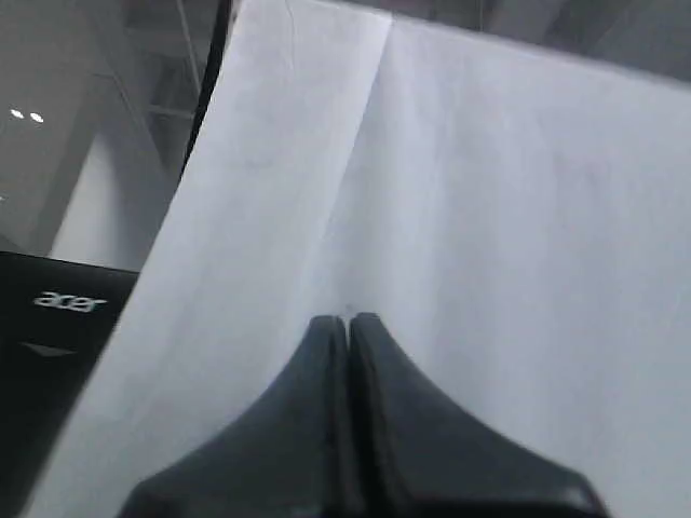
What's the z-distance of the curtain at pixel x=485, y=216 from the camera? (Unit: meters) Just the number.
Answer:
0.797
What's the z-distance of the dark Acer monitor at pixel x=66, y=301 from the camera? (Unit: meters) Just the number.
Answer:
0.846
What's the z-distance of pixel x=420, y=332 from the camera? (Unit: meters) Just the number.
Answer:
0.741
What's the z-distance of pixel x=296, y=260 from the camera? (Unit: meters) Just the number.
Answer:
0.724
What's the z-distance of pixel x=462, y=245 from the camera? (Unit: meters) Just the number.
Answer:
0.787
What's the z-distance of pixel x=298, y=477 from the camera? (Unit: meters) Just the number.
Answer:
0.057
